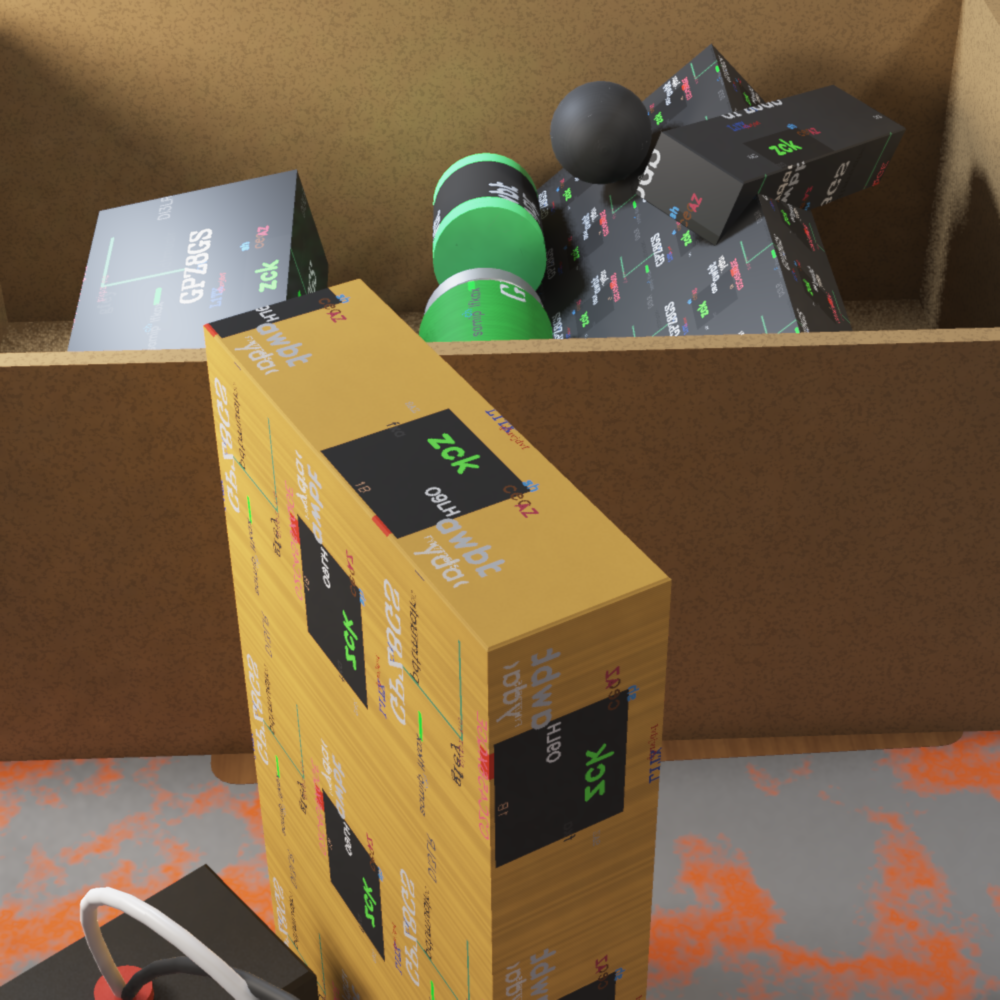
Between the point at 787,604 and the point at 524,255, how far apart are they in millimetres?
263

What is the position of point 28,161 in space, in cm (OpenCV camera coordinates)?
(-28.2, -20.2, 113.1)

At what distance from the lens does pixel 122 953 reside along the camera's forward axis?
0.677m

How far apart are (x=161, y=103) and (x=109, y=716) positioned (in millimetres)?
409

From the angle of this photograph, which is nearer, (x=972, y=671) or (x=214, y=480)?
(x=214, y=480)

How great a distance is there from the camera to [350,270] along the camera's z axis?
46.60 inches

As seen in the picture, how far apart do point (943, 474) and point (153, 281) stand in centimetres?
37.3

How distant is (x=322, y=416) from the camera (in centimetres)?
56.4

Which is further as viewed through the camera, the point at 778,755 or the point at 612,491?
the point at 778,755

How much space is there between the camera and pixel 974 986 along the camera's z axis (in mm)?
781

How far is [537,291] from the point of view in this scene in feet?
3.412

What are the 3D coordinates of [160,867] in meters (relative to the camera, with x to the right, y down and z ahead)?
(-0.150, 0.163, 0.836)

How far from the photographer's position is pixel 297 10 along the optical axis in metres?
1.080

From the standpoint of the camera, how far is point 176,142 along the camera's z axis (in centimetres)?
112.7

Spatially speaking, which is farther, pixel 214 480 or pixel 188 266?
pixel 188 266

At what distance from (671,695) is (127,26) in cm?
50.8

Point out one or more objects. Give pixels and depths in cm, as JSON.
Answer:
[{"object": "bottle", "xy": [488, 220], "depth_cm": 99.5}]

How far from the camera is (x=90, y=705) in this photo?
870mm
